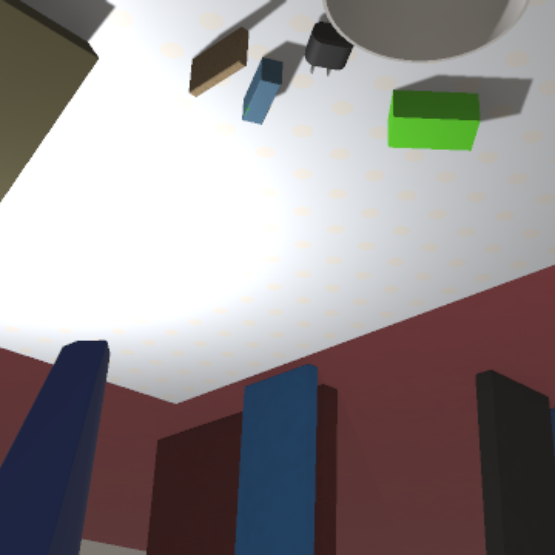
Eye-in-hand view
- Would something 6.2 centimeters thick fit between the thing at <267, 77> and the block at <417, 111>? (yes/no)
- Yes.
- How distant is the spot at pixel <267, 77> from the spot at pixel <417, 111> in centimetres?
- 12.4 centimeters.
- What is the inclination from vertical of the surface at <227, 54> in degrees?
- 0 deg.
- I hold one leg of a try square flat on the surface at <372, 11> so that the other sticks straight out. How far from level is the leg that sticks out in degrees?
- 1 deg.
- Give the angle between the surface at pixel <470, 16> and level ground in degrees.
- 89 deg.
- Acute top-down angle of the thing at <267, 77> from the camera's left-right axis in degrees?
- 73 deg.
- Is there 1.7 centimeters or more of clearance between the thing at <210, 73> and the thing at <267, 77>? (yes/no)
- Yes.
